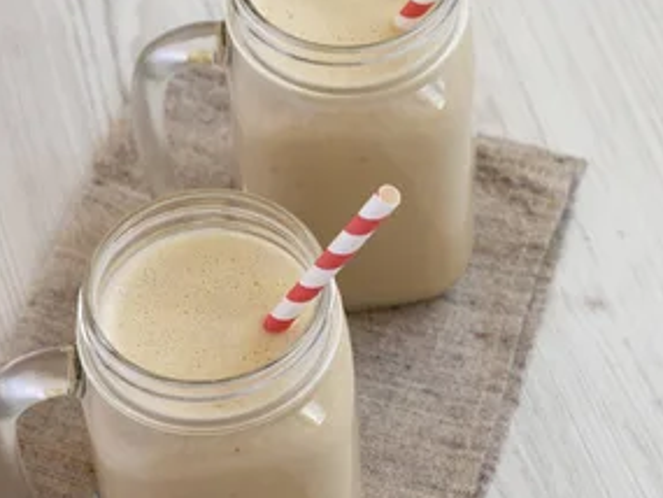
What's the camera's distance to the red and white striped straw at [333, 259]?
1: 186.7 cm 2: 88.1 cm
2: 88.1 cm
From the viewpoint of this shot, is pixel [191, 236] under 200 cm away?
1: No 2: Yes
2: Yes
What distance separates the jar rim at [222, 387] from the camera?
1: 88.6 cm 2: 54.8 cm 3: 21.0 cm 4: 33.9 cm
1: 88.6 cm
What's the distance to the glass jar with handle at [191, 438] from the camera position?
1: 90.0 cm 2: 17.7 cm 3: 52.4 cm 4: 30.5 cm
1: 90.0 cm
